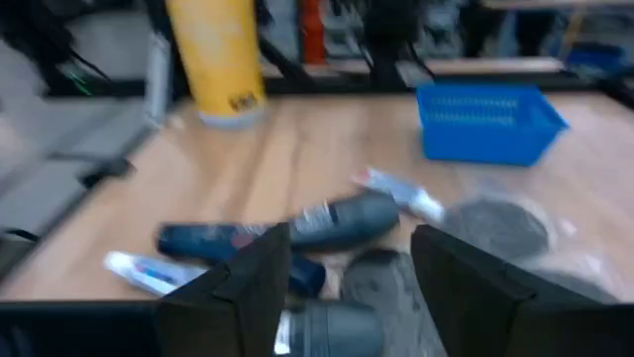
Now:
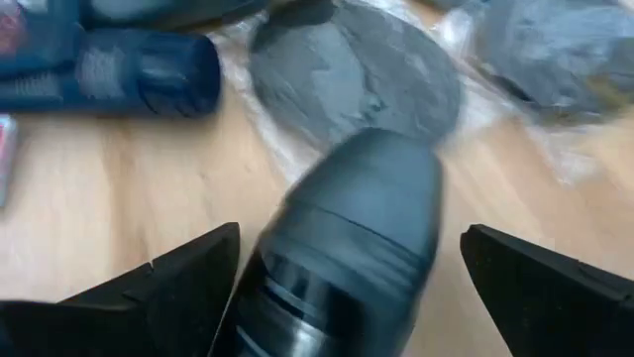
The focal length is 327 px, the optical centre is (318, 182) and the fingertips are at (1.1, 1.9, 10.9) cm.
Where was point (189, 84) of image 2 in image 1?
[306, 284]
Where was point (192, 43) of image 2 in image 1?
[314, 270]
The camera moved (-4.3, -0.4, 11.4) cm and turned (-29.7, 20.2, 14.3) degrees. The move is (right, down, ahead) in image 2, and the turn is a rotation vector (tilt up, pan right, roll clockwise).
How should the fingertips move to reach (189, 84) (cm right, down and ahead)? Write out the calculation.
In image 1: (306, 284)
Lens distortion: small
With the camera's turn undone = (306, 284) rotated by (29.7, -20.2, -14.3) degrees = (190, 127)
Disparity in y = 127 − 84 = 43 px
Pixels from centre = 127 − 182 = -55 px
Depth = (focal length × move down − pixels from centre × move ahead) / disparity = (327 × (-0.4) − (-55) × 11.4) / 43 = (-130.8 − (-627)) / 43 = 496.2 / 43 = 11.5 cm
Right of the camera = (x − centre x) × depth / focal length = (189 − 318) × 11.5 / 327 = -4.5 cm
Down from the camera = (y − centre y) × depth / focal length = (84 − 182) × 11.5 / 327 = -3.4 cm
From the fingertips = (right, down, depth) − fingertips = (-4.5, -3.4, 11.5) − (1.1, 1.9, 10.9) = (-5.6, -5.3, 0.6) cm
Would the fingertips close on that exact spot? no
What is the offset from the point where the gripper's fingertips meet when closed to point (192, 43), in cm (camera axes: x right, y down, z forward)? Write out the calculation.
In image 1: (314, 270)
Lens distortion: small
With the camera's turn undone = (314, 270) rotated by (29.7, -20.2, -14.3) degrees = (193, 110)
Disparity in y = 110 − 43 = 67 px
Pixels from centre = 110 − 182 = -72 px
Depth = (focal length × move down − pixels from centre × move ahead) / disparity = (327 × (-0.4) − (-72) × 11.4) / 67 = (-130.8 − (-820.8)) / 67 = 690 / 67 = 10.3 cm
Right of the camera = (x − centre x) × depth / focal length = (192 − 318) × 10.3 / 327 = -4.0 cm
Down from the camera = (y − centre y) × depth / focal length = (43 − 182) × 10.3 / 327 = -4.4 cm
From the fingertips = (right, down, depth) − fingertips = (-4.0, -4.4, 10.3) − (1.1, 1.9, 10.9) = (-5.1, -6.3, -0.6) cm
Would the fingertips close on that exact spot? no
